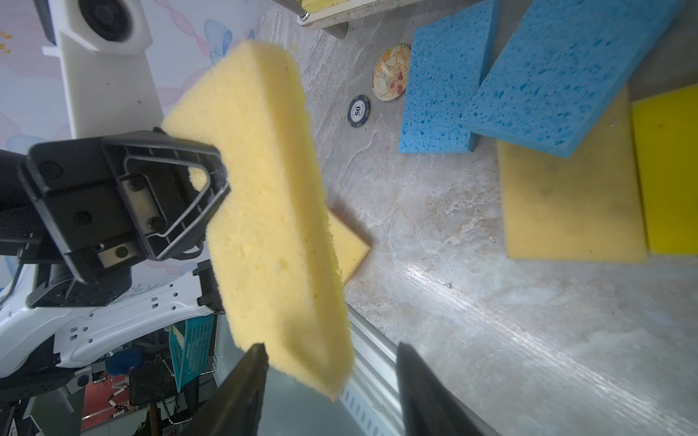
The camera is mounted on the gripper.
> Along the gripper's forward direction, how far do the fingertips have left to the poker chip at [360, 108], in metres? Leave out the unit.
0.30
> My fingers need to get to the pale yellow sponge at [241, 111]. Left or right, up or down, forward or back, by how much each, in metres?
0.03 to the left, 0.08 up, 0.03 forward
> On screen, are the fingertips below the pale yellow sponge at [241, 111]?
yes
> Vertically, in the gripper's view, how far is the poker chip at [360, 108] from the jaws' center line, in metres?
0.06 up
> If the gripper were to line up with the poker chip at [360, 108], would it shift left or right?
right
